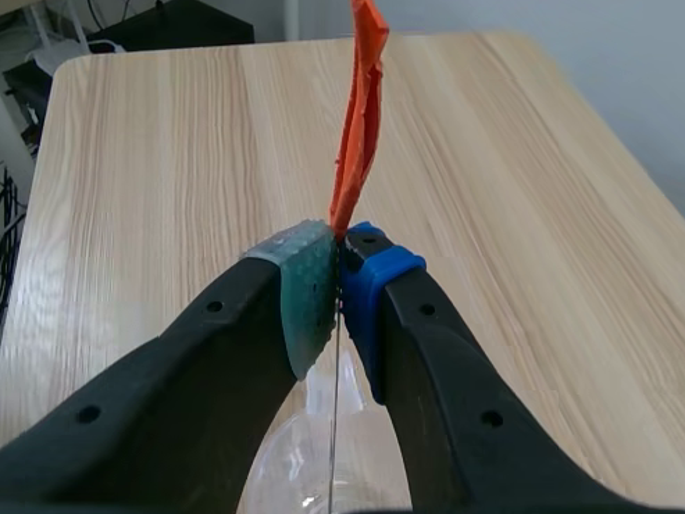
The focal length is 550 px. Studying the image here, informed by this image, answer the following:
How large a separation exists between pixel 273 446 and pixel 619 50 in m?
0.809

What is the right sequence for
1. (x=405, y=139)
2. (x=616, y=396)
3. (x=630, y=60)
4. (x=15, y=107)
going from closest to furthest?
(x=616, y=396) → (x=405, y=139) → (x=630, y=60) → (x=15, y=107)

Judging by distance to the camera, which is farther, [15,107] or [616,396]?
[15,107]

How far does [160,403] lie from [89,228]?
1.485 feet

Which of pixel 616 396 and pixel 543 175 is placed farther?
pixel 543 175

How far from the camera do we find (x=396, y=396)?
94mm

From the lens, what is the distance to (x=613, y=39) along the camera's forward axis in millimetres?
816

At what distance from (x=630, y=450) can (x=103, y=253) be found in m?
0.431

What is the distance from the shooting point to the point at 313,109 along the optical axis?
593 mm

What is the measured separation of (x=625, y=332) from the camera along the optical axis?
1.409 ft

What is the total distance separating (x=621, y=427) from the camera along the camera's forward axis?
0.379m

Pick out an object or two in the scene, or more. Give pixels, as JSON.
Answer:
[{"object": "thin plate", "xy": [332, 438]}, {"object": "beaker", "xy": [285, 500]}]

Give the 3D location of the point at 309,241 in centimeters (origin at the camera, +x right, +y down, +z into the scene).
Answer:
(-0.7, -0.3, 11.2)

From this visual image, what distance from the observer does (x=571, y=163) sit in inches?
21.96

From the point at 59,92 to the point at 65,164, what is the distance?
11.8cm

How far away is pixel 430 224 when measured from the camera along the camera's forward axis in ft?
1.629

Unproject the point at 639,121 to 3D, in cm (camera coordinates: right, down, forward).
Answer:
(50.2, -22.9, 86.6)

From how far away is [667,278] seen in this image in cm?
46.5
